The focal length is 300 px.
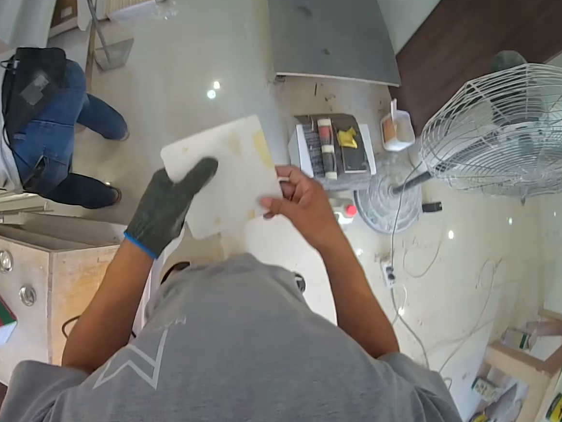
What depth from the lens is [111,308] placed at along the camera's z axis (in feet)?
1.011

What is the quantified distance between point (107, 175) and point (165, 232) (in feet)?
3.939

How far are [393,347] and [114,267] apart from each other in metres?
0.412

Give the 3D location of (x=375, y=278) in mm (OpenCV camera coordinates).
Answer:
(491, 337, 1427)

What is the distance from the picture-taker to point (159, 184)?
33.8 cm

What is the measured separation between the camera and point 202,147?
359mm

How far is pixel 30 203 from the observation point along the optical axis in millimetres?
1224

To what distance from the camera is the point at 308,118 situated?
1183 millimetres

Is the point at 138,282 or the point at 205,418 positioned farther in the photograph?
the point at 138,282

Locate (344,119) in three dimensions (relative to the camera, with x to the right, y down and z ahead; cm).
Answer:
(27.8, -37.4, 118.9)

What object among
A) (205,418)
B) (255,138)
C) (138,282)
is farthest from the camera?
(255,138)

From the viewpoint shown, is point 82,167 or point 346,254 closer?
point 346,254

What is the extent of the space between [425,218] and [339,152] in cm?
67.2

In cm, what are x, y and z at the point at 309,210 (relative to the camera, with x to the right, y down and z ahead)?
(3.9, -0.1, 39.9)

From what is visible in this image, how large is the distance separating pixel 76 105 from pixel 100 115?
0.628 m

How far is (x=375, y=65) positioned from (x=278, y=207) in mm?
867

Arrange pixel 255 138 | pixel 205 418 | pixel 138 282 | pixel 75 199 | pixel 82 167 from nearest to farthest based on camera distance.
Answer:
pixel 205 418 < pixel 138 282 < pixel 255 138 < pixel 75 199 < pixel 82 167

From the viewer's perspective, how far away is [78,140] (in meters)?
1.210

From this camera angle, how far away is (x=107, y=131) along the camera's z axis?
1180 millimetres

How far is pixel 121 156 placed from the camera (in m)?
1.294

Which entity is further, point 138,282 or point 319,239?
point 319,239

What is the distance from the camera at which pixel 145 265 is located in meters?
0.337

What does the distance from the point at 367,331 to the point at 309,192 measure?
0.215 meters
